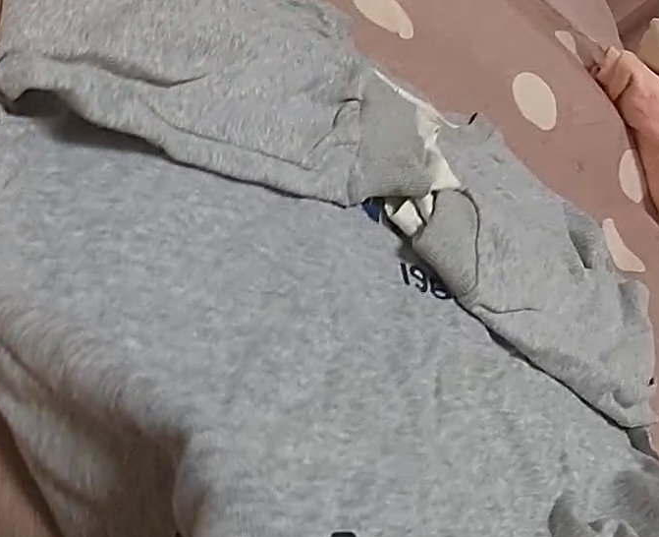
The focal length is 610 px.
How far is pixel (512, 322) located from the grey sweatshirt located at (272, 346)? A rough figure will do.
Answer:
approximately 16 centimeters
